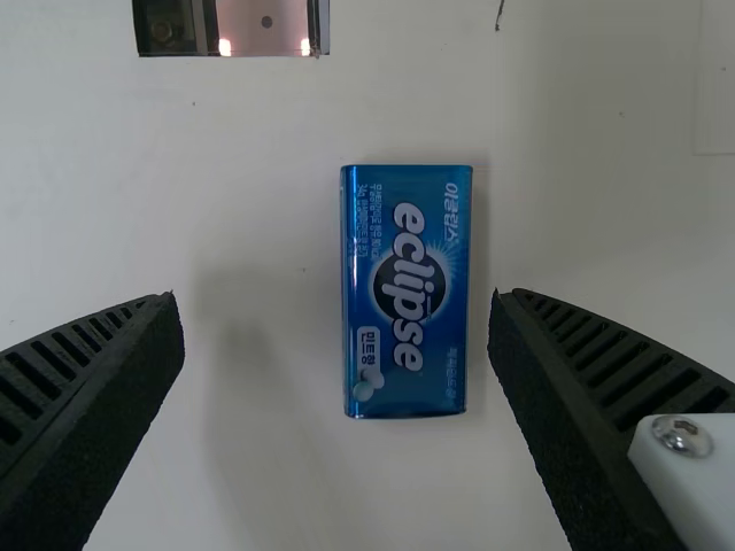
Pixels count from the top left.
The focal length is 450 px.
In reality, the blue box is 0.04 m wide.
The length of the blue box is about 0.08 m.
